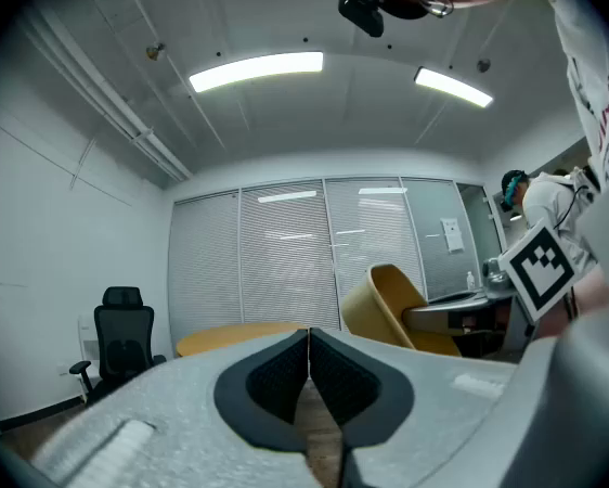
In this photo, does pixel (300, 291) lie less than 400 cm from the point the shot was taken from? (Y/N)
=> Y
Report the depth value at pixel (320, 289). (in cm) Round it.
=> approximately 173 cm
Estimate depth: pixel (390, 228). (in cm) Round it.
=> approximately 184 cm
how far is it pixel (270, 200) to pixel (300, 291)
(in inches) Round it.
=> approximately 46 in
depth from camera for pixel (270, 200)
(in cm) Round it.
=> approximately 199 cm
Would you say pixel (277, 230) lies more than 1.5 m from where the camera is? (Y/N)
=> Y
